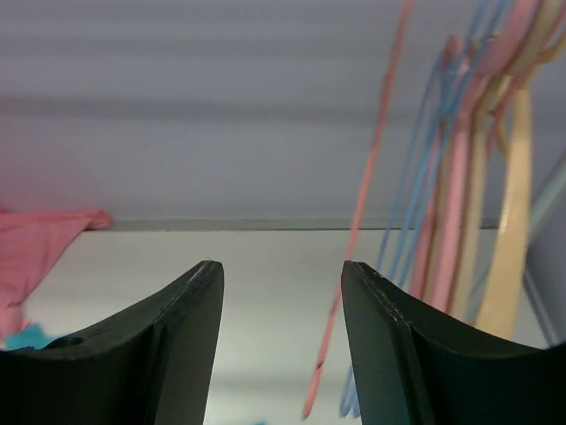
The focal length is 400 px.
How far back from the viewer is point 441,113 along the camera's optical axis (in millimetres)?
317

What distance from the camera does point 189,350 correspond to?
0.333 feet

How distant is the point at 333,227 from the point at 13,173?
571 mm

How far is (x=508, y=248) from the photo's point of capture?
0.235 metres

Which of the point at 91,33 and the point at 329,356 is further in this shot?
the point at 329,356

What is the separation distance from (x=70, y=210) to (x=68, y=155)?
155mm

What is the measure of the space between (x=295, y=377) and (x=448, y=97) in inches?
17.63

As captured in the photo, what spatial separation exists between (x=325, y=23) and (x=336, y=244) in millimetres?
383

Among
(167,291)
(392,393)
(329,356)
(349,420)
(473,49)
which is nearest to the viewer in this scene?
(392,393)

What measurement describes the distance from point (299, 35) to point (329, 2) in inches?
2.03

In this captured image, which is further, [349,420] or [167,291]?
[349,420]

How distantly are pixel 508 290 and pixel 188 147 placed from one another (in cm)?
50.9

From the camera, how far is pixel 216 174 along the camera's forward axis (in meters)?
0.675

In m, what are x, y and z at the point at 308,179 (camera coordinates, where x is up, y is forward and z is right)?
(0.057, 0.688, 0.043)

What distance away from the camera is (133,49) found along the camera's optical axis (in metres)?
0.494

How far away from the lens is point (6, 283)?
657 millimetres

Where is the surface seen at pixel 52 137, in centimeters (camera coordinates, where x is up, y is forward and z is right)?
(11.6, 60.9, -35.6)

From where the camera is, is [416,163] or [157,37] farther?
[416,163]

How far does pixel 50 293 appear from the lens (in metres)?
0.663

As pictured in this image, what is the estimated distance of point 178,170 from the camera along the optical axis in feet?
2.192

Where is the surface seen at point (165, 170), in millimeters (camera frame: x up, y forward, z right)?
(71, 668, -197)

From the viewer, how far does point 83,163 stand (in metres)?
0.654

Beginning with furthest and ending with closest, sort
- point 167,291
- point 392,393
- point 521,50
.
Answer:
1. point 521,50
2. point 167,291
3. point 392,393
